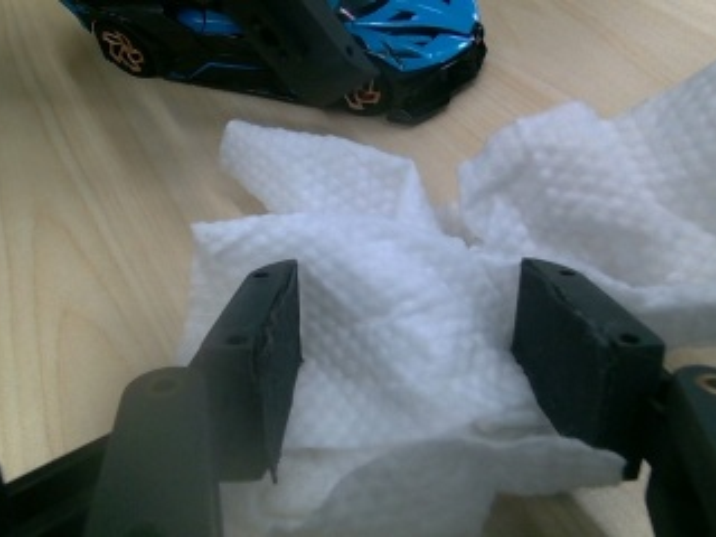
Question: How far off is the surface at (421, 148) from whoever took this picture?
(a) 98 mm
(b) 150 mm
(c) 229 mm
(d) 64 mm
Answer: (b) 150 mm

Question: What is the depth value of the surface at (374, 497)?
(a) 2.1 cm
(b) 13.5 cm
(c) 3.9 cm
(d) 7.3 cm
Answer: (d) 7.3 cm

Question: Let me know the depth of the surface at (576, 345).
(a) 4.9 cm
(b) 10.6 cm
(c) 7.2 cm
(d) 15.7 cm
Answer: (c) 7.2 cm

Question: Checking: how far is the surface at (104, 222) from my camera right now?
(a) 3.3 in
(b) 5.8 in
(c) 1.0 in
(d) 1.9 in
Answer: (b) 5.8 in

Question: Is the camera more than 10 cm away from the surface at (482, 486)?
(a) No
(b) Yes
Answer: (a) No

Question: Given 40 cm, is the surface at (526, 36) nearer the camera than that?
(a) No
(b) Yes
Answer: (b) Yes

